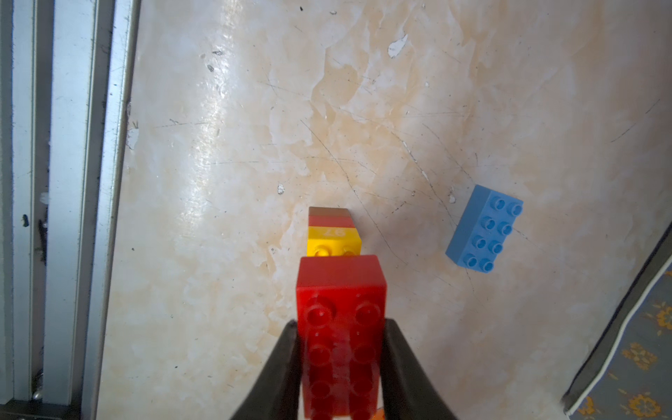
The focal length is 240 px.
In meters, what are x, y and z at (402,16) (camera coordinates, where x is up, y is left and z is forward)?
(0.121, -0.044, 0.161)

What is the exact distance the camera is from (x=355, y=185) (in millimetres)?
190

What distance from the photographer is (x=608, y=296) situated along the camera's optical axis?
10.16 inches

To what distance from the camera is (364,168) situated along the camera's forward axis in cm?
18.7

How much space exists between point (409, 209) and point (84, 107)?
0.242 meters

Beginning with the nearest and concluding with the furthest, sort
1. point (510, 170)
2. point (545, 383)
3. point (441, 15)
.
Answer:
point (441, 15) → point (510, 170) → point (545, 383)

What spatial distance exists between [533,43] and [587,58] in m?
0.049

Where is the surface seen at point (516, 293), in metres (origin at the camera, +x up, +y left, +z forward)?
(-0.084, -0.184, 0.242)

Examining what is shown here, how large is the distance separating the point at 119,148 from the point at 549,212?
0.358m

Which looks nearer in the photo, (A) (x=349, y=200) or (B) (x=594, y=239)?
(A) (x=349, y=200)

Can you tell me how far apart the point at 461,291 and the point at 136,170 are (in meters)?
0.294

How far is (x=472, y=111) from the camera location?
0.606 ft

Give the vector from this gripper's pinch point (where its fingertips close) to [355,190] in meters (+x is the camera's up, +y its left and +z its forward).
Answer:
(0.063, -0.013, 0.097)

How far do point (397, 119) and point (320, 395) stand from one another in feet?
0.543

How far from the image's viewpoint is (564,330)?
0.265 metres

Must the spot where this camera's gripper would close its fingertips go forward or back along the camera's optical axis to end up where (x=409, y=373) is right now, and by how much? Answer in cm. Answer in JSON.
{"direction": "back", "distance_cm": 3.3}

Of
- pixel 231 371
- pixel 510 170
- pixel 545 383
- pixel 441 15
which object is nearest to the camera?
pixel 441 15

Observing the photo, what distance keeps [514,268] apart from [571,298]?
0.086 meters

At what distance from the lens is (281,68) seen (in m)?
0.161

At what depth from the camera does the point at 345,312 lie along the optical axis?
0.254ft

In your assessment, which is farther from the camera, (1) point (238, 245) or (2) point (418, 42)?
(1) point (238, 245)

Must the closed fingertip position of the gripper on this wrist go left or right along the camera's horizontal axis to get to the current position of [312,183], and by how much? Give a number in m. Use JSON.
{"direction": "left", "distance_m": 0.021}

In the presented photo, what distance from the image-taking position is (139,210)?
0.580ft

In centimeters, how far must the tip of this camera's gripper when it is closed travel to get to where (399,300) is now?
14.9

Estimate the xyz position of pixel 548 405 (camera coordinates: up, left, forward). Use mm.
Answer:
(-237, -268, 299)

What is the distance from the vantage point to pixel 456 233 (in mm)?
210

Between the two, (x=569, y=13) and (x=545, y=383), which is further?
(x=545, y=383)
